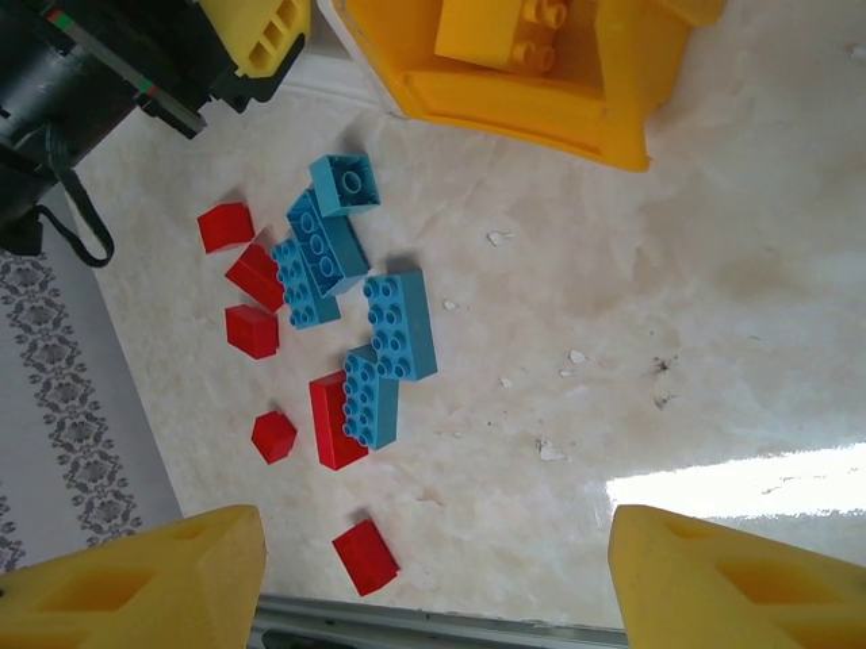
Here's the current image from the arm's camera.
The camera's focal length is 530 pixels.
Straight-line range from the fingertips to the blue bricks @ (325, 244): 27.2 centimetres.
Straight-line range from the fingertips to the red bricks @ (253, 275): 34.3 centimetres.
